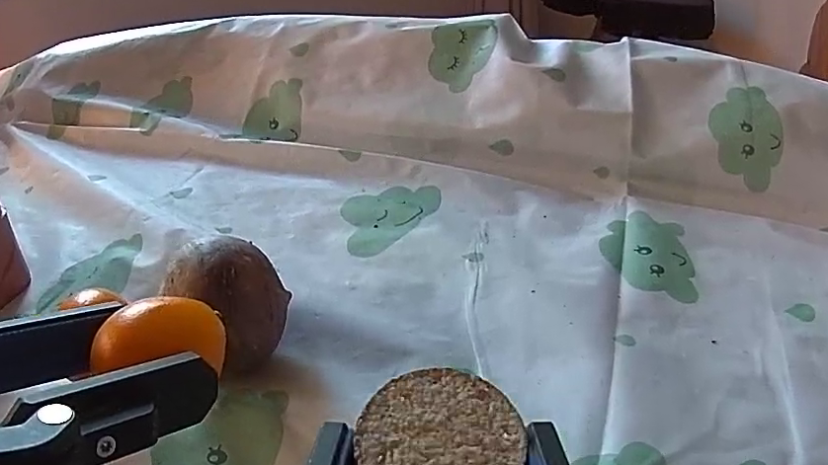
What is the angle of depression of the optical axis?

32°

